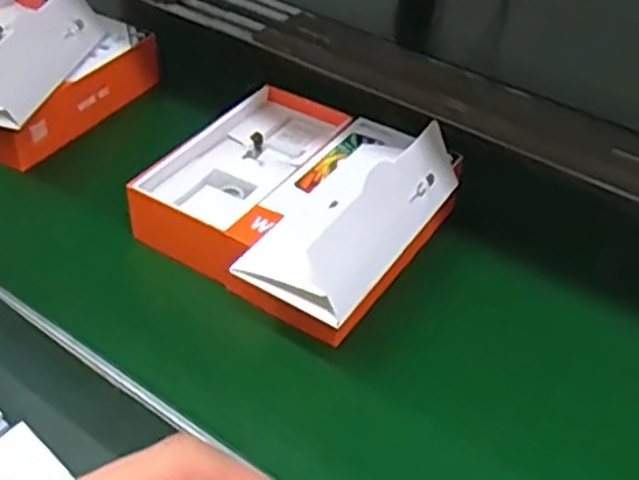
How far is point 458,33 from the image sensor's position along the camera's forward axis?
4.320 ft

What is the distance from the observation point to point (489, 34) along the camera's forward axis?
1.327m

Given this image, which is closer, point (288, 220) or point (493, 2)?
point (288, 220)

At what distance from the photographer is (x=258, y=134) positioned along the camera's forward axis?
0.673 meters

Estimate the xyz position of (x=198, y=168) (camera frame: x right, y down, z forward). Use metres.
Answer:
(-0.098, -0.057, 0.629)

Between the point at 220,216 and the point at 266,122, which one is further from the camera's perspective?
the point at 266,122

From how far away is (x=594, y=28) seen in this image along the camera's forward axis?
138.0cm

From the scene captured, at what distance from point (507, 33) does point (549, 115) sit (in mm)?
676

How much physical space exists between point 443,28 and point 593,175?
641mm

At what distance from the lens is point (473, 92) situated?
0.791 m

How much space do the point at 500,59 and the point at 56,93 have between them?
0.953 m

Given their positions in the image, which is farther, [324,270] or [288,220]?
[288,220]

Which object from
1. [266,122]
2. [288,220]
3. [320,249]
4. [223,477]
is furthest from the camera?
[266,122]

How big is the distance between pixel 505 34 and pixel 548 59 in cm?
10.2

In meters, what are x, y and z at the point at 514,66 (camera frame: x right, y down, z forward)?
(0.353, -0.315, 1.413)

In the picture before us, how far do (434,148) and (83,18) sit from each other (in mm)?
364

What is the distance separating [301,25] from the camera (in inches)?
35.03

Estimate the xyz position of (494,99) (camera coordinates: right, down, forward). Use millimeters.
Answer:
(176, -141, 782)

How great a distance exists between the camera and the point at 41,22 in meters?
0.669

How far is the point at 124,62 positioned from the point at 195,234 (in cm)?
24.0

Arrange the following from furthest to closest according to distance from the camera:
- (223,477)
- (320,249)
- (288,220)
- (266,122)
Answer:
(266,122) → (288,220) → (320,249) → (223,477)

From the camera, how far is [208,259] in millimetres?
574

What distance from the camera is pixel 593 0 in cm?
135.6
